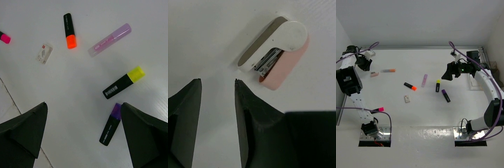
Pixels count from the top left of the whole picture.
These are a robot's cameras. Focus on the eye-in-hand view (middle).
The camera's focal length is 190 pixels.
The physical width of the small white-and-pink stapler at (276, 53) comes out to 5 cm.
